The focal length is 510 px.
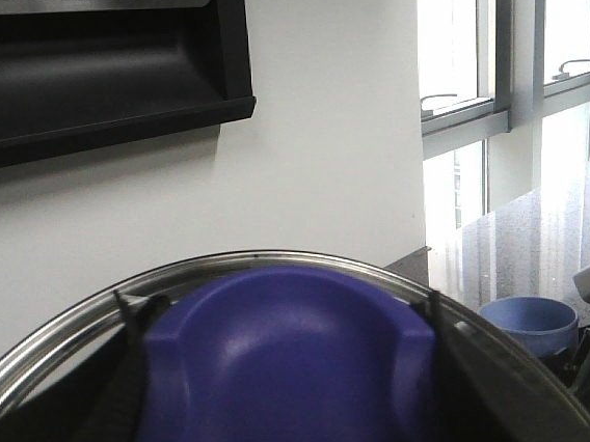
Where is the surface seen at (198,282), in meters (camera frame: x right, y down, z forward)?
(-0.034, 0.022, 0.183)

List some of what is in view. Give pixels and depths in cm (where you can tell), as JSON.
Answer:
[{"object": "steel-rimmed lid", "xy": [274, 259]}, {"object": "black shelf", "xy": [97, 55], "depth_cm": 46.6}]

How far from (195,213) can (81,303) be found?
439mm

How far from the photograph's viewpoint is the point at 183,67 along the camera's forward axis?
1.703 ft

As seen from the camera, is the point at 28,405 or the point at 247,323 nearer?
the point at 28,405

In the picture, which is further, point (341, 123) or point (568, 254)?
point (568, 254)

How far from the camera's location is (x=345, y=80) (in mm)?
715

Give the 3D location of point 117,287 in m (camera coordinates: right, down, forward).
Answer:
(-0.060, 0.023, 0.176)

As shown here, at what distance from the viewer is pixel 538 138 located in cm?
166.9

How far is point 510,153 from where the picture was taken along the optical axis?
5.683 ft

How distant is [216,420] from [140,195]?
0.49 m

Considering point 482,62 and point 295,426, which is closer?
point 295,426

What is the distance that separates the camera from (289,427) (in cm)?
9.7

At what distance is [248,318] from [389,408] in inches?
1.27

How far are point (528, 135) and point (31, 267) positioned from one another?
159.1cm

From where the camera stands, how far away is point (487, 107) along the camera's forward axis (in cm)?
166.3

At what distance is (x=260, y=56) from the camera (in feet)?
2.02

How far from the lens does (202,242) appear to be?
2.036 feet
